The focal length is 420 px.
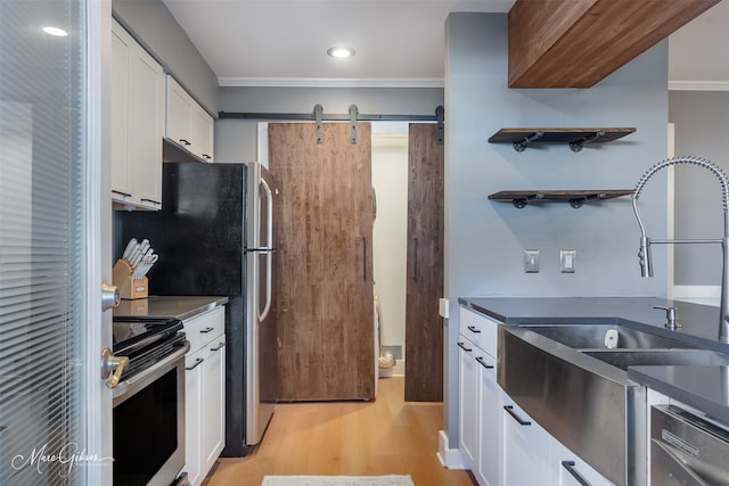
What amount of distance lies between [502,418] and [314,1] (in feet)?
6.96

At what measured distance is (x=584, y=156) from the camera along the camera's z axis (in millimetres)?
2217

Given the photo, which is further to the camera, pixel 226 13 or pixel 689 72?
pixel 689 72

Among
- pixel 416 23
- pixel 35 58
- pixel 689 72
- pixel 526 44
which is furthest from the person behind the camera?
pixel 689 72

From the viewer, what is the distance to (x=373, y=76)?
10.2 feet

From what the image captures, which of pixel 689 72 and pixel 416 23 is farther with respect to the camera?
pixel 689 72

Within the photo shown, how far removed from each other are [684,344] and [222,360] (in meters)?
2.01

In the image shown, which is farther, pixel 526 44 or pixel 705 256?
pixel 705 256

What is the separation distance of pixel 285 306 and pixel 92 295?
7.74 ft

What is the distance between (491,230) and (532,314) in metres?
0.71

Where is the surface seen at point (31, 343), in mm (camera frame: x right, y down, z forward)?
(-574, 173, 720)

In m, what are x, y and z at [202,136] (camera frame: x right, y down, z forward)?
(-1.11, -0.73, 2.86)

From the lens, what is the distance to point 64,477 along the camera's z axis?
797 millimetres

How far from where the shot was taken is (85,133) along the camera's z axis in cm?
84

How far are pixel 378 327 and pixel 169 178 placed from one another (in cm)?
216

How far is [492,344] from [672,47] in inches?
91.9

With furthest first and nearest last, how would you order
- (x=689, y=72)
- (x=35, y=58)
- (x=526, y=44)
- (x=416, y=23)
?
(x=689, y=72), (x=416, y=23), (x=526, y=44), (x=35, y=58)

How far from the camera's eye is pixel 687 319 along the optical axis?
1451mm

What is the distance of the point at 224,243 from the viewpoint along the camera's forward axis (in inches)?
89.9

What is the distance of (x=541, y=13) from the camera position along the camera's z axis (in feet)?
6.03

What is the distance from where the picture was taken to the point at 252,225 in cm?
231

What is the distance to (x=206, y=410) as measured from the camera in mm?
1969

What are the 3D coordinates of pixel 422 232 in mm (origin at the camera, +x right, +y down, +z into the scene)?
(438, -78, 3182)
